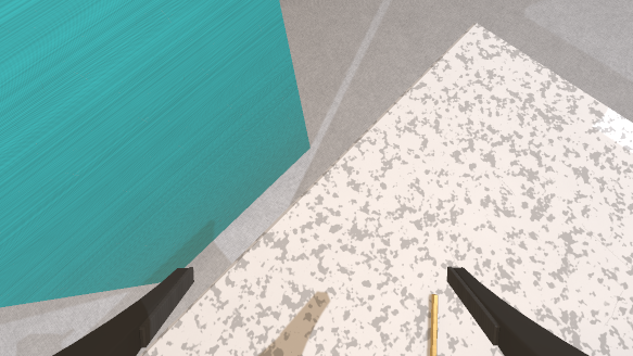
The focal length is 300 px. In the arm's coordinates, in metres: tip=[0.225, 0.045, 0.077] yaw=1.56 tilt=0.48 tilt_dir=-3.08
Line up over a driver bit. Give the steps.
Driver bit: pixel (433, 351)
Going straight down, the gripper lands at: (325, 267)
Gap right in the picture ≈ 0.059 m
Gap up in the picture ≈ -0.041 m
Picture right, in the arm's axes = (cos(yaw), sin(yaw)) = (cos(1.56), sin(1.56)) = (0.011, 1.000)
Picture up, in the arm's axes = (-sin(yaw), cos(yaw)) = (-1.000, 0.011)
Move = gap right · picture right + gap up · picture up = 0.059 · (0.011, 1.000) + (-0.041) · (-1.000, 0.011) = (0.042, 0.059) m
Goal = tip + move = (0.225, 0.045) + (0.042, 0.059) = (0.267, 0.104) m
Distance to move = √(0.042² + 0.059²) = 0.072 m
Already lined up (within 0.02 m)? 0.072 ≥ 0.02, so no
